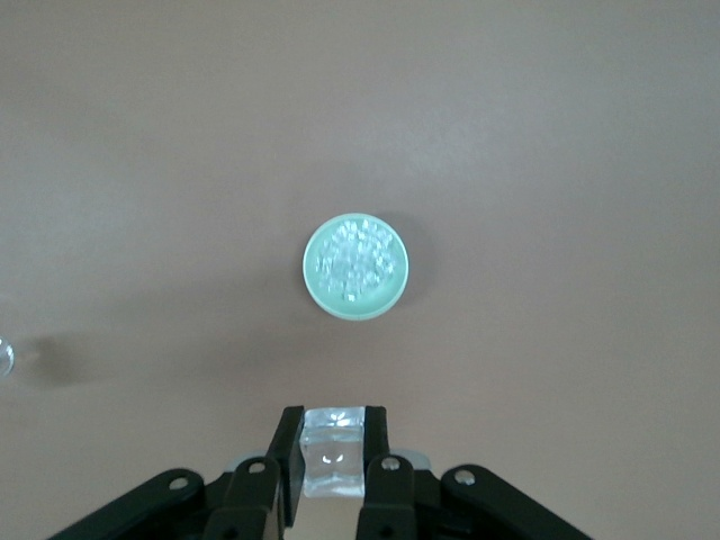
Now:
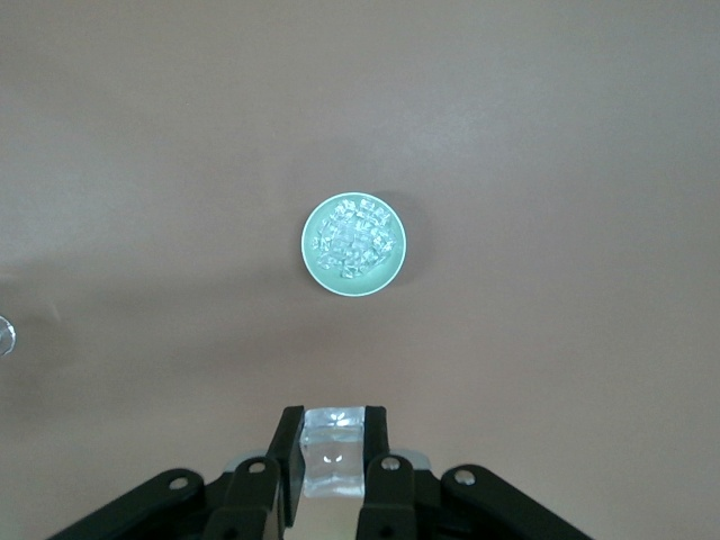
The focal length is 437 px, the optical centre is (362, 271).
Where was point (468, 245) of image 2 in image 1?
[471, 266]
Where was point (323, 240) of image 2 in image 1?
[325, 261]
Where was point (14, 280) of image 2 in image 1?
[14, 300]
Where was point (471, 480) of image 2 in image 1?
on the gripper
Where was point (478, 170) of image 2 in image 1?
[481, 191]
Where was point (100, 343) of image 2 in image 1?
[100, 364]
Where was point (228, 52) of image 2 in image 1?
[231, 74]
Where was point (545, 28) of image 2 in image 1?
[547, 50]
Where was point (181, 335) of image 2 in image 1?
[182, 356]
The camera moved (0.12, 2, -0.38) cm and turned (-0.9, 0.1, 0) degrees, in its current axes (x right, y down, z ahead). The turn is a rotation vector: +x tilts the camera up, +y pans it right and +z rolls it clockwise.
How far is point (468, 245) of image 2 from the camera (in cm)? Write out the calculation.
Match in image 1: (471, 266)
Lens distortion: small
Without the rotation = (471, 266) rotated by (0.9, -0.1, 0) degrees = (470, 259)
Parallax in y = 259 - 245 = 14 px
Pixels from centre = 259 - 271 = -12 px
Depth = (focal length × move down - pixels from centre × move ahead) / parallax = (437 × 2 - (-12) × (-0.38)) / 14 = (874 - 4.56) / 14 = 869.44 / 14 = 62.1 cm
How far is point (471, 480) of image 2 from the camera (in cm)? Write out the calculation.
Match in image 1: it moves with the camera, so can't triangulate
Depth ≈ 10.6 cm
